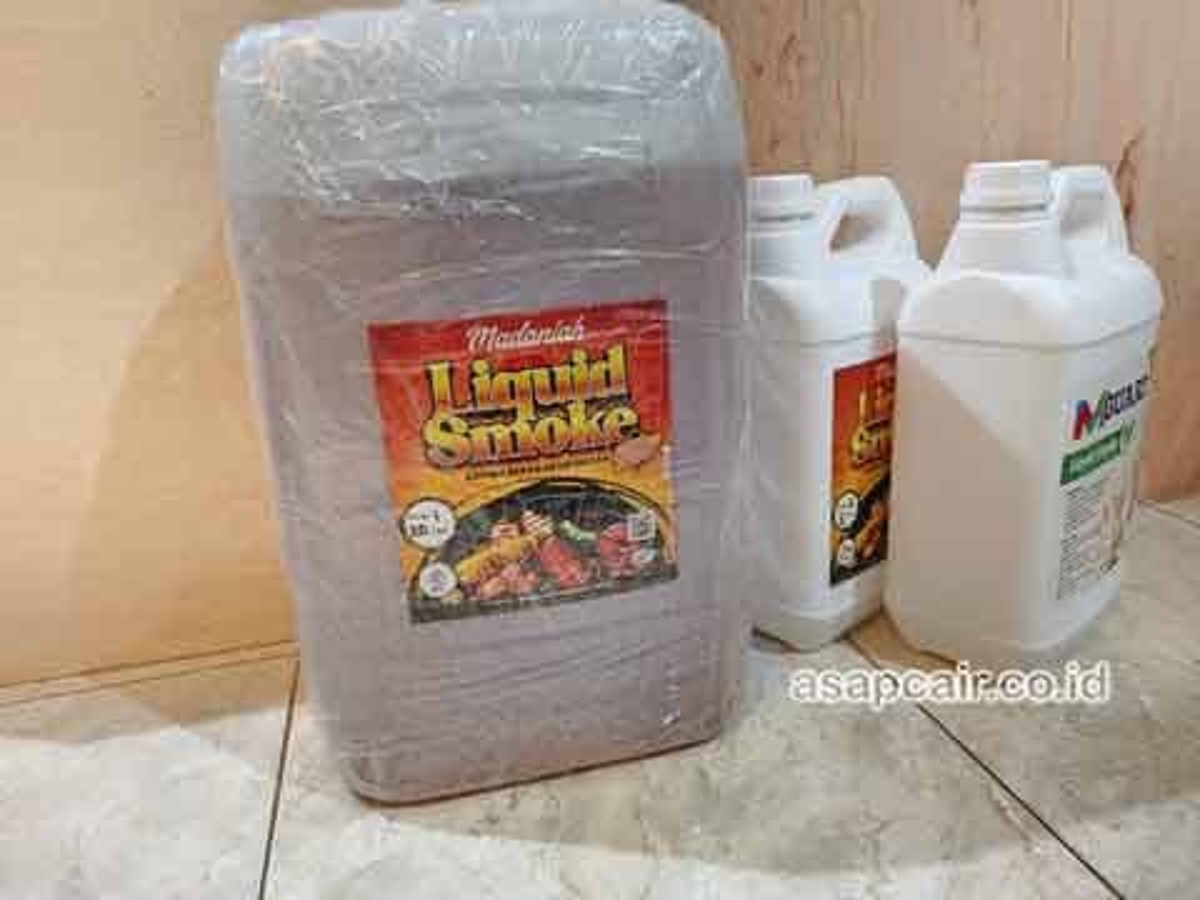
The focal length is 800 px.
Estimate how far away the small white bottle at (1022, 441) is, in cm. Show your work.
Edge pixels: (1048, 162), (986, 665)
Real span ~ 35.8 cm
Apparent span = sqrt((1048 - 986)**2 + (665 - 162)**2) = 507 px
Depth = focal length * real span / apparent span = 800 * 35.8 / 507 = 56.5 cm
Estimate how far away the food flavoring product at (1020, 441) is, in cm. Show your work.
Edge pixels: (1046, 162), (973, 663)
Real span ~ 35.8 cm
Apparent span = sqrt((1046 - 973)**2 + (663 - 162)**2) = 506 px
Depth = focal length * real span / apparent span = 800 * 35.8 / 506 = 56.6 cm
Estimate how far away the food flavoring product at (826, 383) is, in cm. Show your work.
Edge pixels: (808, 174), (814, 649)
Real span ~ 35.4 cm
Apparent span = sqrt((814 - 808)**2 + (649 - 174)**2) = 475 px
Depth = focal length * real span / apparent span = 800 * 35.4 / 475 = 59.6 cm
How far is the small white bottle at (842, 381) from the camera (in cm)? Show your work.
Edge pixels: (836, 180), (836, 640)
Real span ~ 34.3 cm
Apparent span = 640 - 180 = 460 px
Depth = focal length * real span / apparent span = 800 * 34.3 / 460 = 59.7 cm
